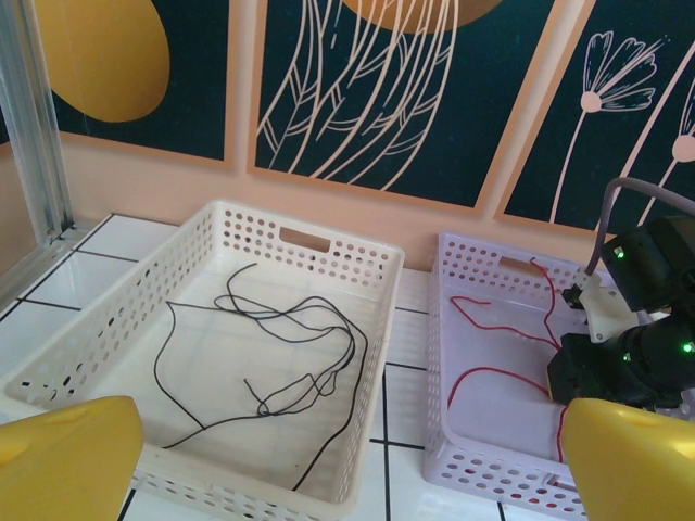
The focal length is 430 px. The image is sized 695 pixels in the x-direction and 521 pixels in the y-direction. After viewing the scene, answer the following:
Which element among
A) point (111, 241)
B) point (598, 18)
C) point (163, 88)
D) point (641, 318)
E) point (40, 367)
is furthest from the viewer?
point (111, 241)

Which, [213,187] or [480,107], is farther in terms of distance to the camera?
[213,187]

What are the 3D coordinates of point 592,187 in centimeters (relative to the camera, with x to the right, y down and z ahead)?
(33.4, -10.3, 57.7)

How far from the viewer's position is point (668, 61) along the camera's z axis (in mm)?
489

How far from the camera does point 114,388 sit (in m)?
0.389

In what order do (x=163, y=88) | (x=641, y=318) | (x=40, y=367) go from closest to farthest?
1. (x=40, y=367)
2. (x=641, y=318)
3. (x=163, y=88)

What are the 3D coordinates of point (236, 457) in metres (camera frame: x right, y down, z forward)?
(-0.091, 0.163, 0.357)

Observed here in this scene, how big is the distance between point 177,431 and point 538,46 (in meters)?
0.548

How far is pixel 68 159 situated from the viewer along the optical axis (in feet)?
1.899

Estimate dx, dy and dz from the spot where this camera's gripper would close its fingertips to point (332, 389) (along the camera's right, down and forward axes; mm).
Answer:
(-14, 92, 335)

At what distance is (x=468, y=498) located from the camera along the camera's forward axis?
0.368m

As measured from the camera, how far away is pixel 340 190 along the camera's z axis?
23.30 inches

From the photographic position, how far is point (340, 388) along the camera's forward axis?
0.437 metres

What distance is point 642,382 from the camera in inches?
13.59

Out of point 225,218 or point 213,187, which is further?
point 213,187

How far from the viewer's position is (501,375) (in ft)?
1.623

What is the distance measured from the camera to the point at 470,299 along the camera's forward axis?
1.983 feet

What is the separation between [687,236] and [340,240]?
1.124 feet

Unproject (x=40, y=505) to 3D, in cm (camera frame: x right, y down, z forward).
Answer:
(-4.7, 3.7, 6.6)

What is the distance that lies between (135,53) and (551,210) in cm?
57.2

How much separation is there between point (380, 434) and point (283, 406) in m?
0.095

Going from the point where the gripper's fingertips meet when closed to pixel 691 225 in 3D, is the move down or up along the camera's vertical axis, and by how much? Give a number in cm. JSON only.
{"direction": "up", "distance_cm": 6.3}

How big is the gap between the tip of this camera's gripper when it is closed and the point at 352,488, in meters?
0.211

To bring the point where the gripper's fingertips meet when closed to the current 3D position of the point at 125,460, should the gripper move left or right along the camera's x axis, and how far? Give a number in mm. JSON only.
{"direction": "left", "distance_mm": 47}

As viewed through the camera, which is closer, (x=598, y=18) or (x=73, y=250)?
(x=598, y=18)

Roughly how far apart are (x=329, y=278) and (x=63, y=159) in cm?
39.7

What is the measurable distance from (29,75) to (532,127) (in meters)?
0.613
